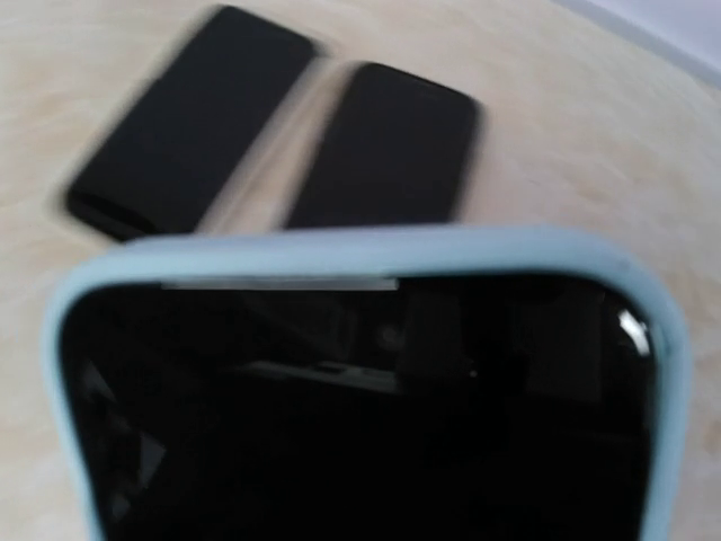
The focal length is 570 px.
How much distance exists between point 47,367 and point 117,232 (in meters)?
0.065

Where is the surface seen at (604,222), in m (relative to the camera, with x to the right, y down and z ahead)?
(0.133, -0.026, 0.292)

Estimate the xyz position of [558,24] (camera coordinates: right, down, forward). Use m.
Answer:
(0.131, -0.159, 0.341)

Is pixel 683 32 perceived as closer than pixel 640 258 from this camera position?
No

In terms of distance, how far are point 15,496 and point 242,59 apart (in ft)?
0.745

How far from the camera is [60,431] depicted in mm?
216

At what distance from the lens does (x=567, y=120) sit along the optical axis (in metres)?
0.313

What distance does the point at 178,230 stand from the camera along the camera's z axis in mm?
242

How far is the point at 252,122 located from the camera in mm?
265

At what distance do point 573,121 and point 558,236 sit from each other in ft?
0.256

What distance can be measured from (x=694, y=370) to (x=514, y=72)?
0.634ft

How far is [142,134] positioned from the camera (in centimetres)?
25.6

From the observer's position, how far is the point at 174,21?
0.971 ft

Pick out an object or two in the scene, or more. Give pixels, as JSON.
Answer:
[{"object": "phone", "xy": [361, 428]}]

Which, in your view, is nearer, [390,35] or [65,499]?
[65,499]

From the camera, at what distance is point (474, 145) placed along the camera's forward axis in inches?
11.03

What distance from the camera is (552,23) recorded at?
34.1 centimetres

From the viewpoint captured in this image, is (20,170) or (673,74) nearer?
(20,170)
